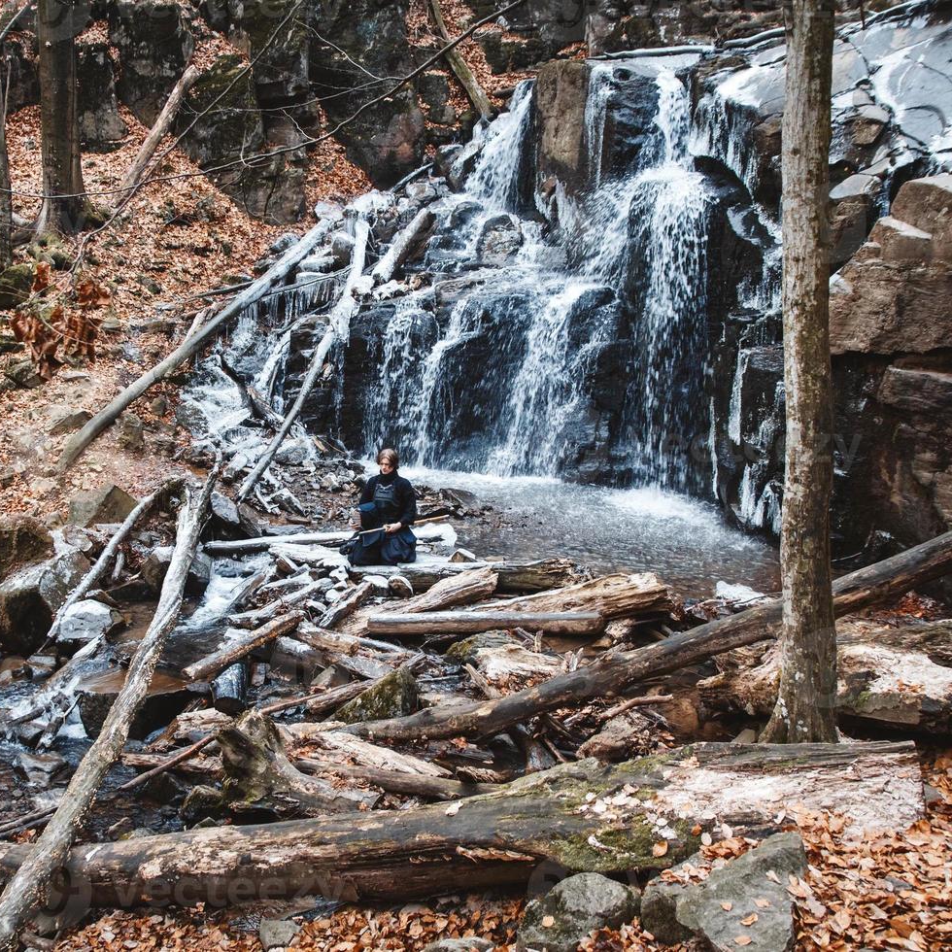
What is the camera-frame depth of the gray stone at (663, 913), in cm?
344.5
